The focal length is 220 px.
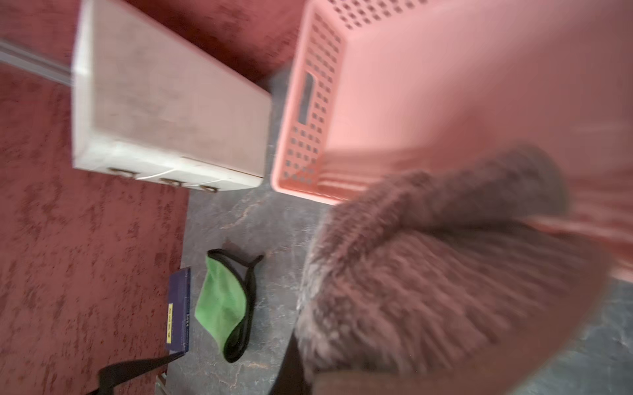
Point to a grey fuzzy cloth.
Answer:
(428, 273)

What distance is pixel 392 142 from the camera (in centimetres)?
28.3

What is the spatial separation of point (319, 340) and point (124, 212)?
2.493ft

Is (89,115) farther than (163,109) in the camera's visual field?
No

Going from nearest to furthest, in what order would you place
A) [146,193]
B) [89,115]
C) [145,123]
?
[89,115]
[145,123]
[146,193]

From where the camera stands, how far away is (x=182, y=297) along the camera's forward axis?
0.600 metres

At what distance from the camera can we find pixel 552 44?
19.7cm

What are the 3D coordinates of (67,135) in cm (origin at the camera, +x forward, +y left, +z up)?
(54.7, 60.7, 13.7)

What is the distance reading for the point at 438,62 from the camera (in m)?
0.258

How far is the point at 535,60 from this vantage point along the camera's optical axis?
203mm

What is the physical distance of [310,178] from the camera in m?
0.343

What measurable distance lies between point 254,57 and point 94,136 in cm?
33.2

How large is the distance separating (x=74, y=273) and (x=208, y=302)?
360 millimetres

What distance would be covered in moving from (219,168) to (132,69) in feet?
0.552

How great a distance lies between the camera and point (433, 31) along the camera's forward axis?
0.265 m

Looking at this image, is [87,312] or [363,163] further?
[87,312]

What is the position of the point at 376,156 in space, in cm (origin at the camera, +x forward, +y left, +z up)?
(29.4, -8.5, 4.7)

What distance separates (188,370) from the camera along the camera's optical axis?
0.551 metres
